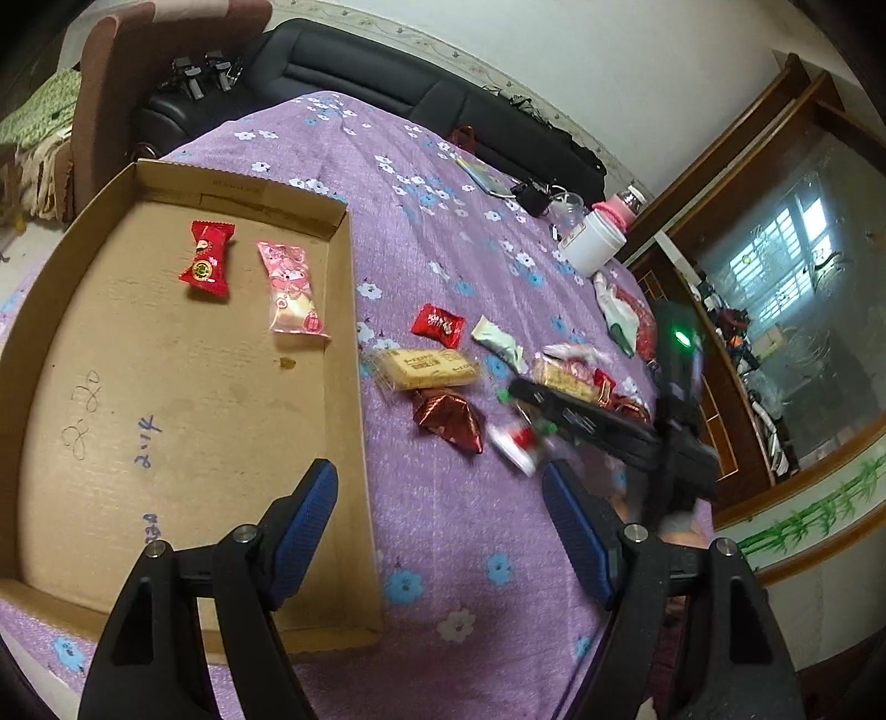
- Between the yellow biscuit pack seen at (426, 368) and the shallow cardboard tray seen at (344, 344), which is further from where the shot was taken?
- The yellow biscuit pack is the more distant one.
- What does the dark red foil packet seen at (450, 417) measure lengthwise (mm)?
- 54 mm.
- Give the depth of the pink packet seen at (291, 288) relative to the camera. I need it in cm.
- Looks like 20.4 cm.
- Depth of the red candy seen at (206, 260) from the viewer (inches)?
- The camera is 6.8 in from the red candy seen at (206, 260).
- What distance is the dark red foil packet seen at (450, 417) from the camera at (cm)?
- 22.2 cm or so.
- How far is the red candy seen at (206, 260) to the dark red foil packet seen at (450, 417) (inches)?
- Roughly 7.7 in in a straight line.
